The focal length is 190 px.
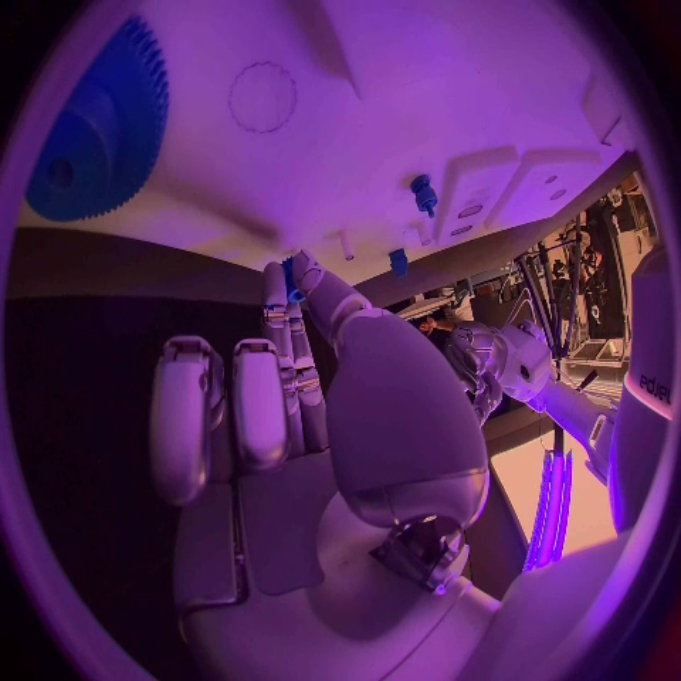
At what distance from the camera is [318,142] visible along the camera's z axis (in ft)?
0.212

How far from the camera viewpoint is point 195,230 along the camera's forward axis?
8.0cm

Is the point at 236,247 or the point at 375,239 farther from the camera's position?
the point at 375,239

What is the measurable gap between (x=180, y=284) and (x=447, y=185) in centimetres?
21.8

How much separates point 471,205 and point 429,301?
59.37 inches

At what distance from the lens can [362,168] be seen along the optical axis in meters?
0.085

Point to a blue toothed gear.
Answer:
[95, 126]

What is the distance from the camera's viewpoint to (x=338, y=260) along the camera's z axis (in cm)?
18.8

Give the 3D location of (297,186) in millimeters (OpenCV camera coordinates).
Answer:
(-19, -63, 85)

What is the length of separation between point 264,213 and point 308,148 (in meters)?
0.040

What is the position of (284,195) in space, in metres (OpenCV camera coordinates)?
(-0.026, -0.061, 0.087)

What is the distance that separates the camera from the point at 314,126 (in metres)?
0.057

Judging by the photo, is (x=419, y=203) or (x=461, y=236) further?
(x=461, y=236)

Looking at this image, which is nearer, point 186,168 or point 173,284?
point 186,168

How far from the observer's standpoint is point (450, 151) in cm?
7.6

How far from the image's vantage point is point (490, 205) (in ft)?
0.406

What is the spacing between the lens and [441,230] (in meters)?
0.160

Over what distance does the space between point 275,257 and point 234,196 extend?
0.068 metres
